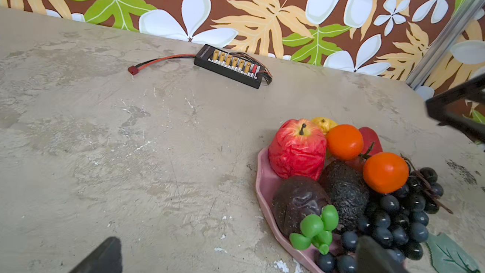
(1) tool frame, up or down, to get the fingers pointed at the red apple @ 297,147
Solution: down
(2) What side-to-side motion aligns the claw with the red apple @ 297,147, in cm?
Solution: right 7
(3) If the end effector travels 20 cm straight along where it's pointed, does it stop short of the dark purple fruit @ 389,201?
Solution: no
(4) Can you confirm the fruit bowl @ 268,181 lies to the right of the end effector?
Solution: yes
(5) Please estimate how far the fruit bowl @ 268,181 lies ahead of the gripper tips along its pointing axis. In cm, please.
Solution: 18
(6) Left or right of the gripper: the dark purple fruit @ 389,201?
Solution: right
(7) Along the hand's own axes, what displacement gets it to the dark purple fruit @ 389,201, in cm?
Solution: right 16, down 11, forward 14
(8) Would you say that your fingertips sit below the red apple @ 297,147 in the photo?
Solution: yes
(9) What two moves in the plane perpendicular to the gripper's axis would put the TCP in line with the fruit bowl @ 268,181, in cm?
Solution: right 4, down 13
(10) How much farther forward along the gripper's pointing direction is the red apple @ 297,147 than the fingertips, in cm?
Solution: 18
